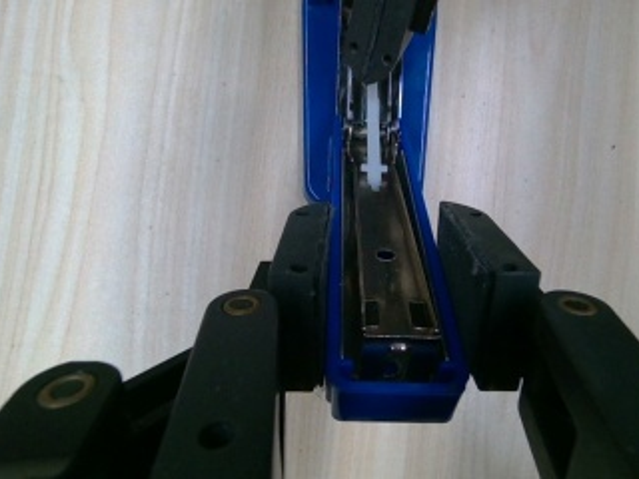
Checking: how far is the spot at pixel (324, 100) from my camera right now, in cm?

around 17.8 centimetres

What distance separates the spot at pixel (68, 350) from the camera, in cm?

around 18.6 centimetres

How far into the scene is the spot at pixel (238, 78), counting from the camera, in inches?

around 7.4 inches

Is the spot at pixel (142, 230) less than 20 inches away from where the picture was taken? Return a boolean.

true

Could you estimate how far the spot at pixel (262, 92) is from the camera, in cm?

around 18.8 centimetres

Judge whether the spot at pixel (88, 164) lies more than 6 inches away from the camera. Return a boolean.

true

